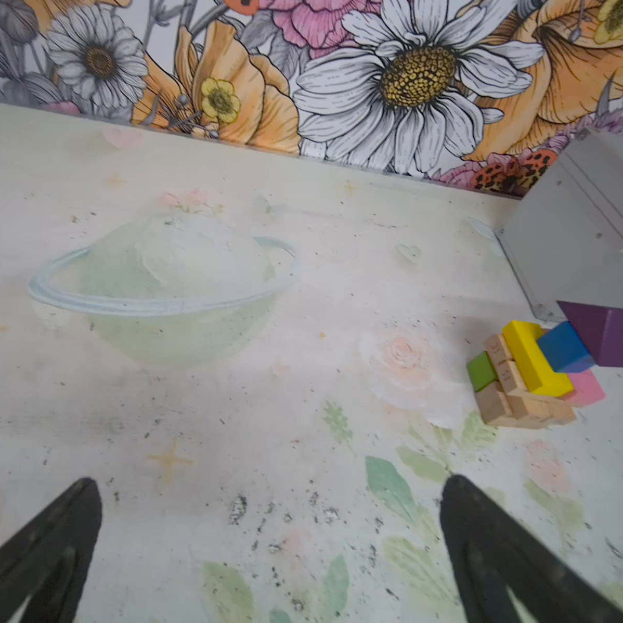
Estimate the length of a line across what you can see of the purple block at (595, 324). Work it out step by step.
Physical span ≈ 3.6 cm
Opposite edges: (592, 356), (598, 306)
Span in the image = √((598 - 592)² + (356 - 306)²) = 50 px
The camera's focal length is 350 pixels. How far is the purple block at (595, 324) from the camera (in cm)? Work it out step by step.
Depth = focal length · physical span / span in the image = 350 · 3.6 / 50 = 25.2 cm
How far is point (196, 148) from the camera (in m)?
0.509
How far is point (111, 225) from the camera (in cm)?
38.7
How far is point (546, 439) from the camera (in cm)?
33.8
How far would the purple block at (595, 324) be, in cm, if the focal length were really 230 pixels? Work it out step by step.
Depth = focal length · physical span / span in the image = 230 · 3.6 / 50 = 16.6 cm
